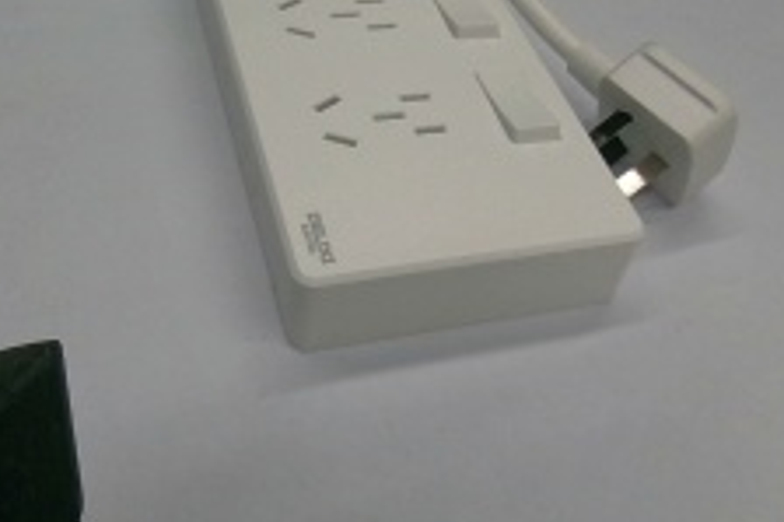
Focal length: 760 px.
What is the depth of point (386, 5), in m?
0.22
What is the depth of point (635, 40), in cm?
26.7
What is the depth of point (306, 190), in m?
0.17
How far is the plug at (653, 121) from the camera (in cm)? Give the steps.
Real size ≈ 3.9 cm
Edge pixels: (607, 75), (708, 176)
Size in the image = √((708 − 607)² + (176 − 75)²) = 143 px
Distance from the camera = focal length × real size ÷ size in the image = 760 × 3.9 ÷ 143 = 20.7 cm
